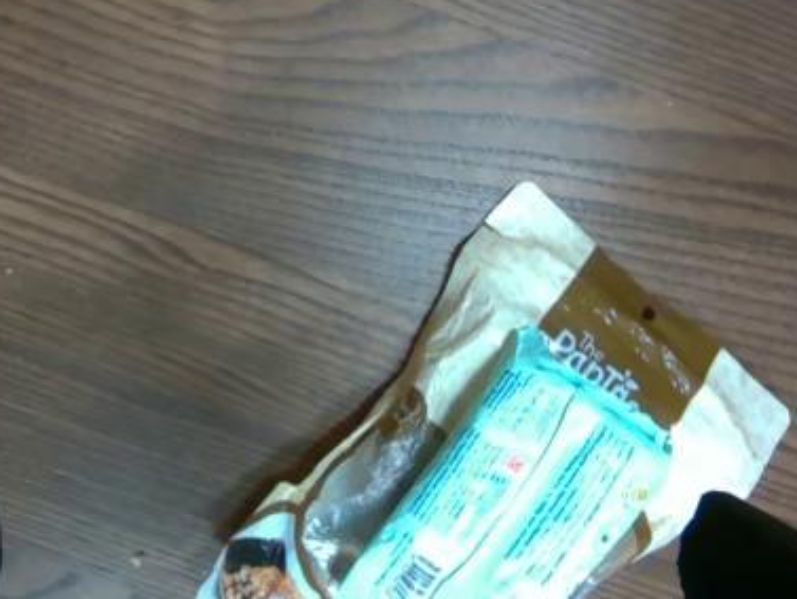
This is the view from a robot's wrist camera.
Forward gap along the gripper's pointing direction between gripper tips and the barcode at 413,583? roughly 11.0 cm
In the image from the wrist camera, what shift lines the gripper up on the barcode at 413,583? right by 3.7 cm and down by 13.9 cm
